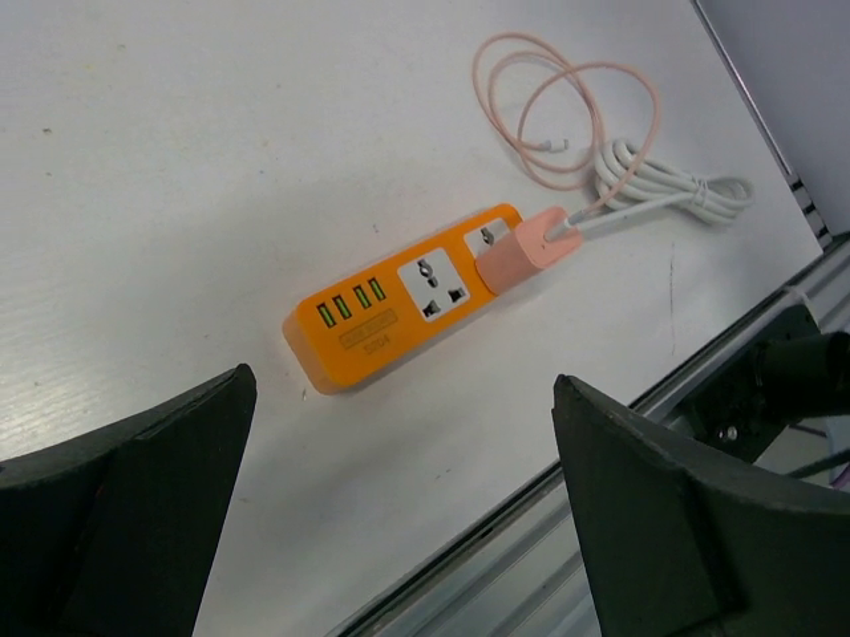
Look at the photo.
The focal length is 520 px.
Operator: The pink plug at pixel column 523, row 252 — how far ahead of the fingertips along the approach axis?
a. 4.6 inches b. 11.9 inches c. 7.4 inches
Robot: a. 4.6 inches
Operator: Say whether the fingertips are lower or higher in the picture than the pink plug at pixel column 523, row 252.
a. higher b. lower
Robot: b. lower
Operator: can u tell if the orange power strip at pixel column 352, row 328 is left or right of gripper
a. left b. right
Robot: a. left
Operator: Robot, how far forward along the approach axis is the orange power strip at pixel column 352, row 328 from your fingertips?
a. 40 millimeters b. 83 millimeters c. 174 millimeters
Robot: b. 83 millimeters
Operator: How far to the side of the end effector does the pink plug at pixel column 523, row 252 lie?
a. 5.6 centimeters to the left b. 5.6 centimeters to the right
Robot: b. 5.6 centimeters to the right
